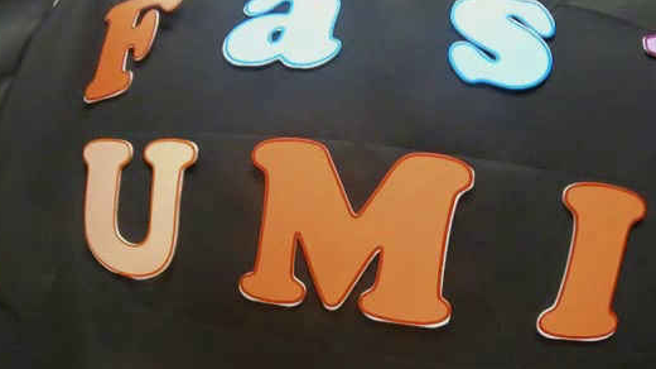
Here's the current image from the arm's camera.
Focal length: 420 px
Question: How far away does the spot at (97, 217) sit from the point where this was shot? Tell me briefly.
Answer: I'd estimate 31.0 in.

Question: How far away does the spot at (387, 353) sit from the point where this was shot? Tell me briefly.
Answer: I'd estimate 25.7 in.

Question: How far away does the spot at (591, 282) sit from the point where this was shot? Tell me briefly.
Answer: I'd estimate 23.4 in.

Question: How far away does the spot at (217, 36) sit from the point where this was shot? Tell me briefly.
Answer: I'd estimate 32.0 in.

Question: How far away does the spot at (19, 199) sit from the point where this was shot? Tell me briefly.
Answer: I'd estimate 32.0 in.

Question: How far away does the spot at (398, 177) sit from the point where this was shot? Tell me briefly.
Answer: I'd estimate 27.0 in.

